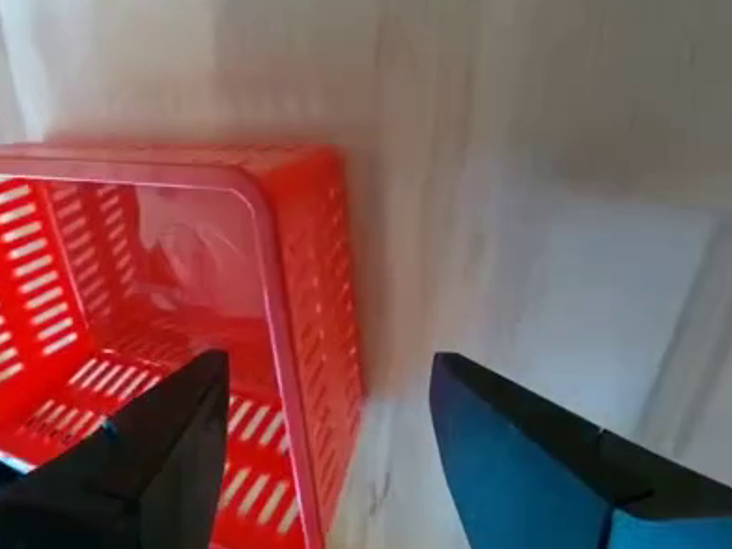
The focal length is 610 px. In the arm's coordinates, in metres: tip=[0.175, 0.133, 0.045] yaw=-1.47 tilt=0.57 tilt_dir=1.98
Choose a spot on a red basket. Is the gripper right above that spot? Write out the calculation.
Red basket: pixel (114, 325)
Where the gripper would land: (457, 245)
Gap right in the picture ~ -0.132 m
Gap up in the picture ~ -0.068 m
Picture right, in the arm's axes = (cos(yaw), sin(yaw)) = (cos(-1.47), sin(-1.47)) = (0.101, -0.995)
Picture up, in the arm's axes = (-sin(yaw), cos(yaw)) = (0.995, 0.101)
Move = gap right * picture right + gap up * picture up = -0.132 * (0.101, -0.995) + (-0.068) * (0.995, 0.101) = (-0.081, 0.124) m
Target = tip + move = (0.175, 0.133) + (-0.081, 0.124) = (0.094, 0.257) m
Length of the move = sqrt((-0.081)**2 + 0.124**2) = 0.148 m
Lined up (within 0.02 m)? 0.148 >= 0.02, so no
